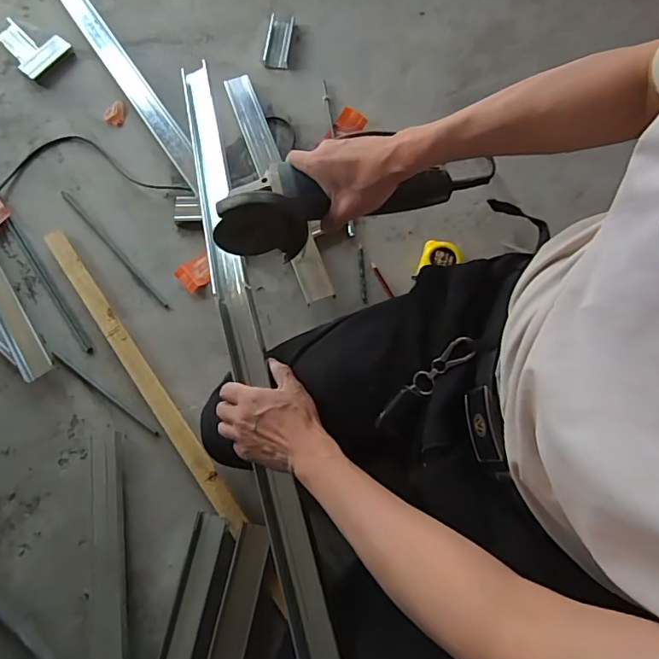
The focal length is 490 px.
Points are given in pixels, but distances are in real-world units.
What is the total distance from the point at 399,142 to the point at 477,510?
1.188ft

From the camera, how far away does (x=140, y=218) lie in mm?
836

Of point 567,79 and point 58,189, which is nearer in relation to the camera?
point 567,79

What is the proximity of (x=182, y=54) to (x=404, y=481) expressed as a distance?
875 millimetres

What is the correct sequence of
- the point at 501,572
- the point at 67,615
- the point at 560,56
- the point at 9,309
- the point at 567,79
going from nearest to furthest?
the point at 501,572 < the point at 567,79 < the point at 67,615 < the point at 9,309 < the point at 560,56

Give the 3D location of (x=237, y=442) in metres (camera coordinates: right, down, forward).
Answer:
(-0.112, 0.132, 0.591)

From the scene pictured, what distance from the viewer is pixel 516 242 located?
0.865 m

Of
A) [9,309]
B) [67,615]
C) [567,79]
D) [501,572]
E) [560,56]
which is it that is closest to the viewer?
[501,572]

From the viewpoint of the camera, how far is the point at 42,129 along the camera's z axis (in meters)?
0.863

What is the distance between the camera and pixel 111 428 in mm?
759

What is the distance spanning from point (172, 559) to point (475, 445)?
0.483 metres

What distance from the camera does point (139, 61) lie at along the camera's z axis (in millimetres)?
893

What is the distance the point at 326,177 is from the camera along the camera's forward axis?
0.515 metres

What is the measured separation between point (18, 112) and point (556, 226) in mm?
1046

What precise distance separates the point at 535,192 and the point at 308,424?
626mm

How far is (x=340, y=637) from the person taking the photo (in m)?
0.553

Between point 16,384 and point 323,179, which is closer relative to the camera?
point 323,179

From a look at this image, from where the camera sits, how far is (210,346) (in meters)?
0.804

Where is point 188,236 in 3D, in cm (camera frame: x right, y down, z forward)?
(-25.7, -16.9, 85.0)

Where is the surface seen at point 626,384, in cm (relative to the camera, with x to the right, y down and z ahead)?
(18.2, 3.2, 33.4)

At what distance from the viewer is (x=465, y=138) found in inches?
18.88

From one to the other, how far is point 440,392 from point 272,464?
0.202m

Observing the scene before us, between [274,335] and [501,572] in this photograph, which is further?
[274,335]
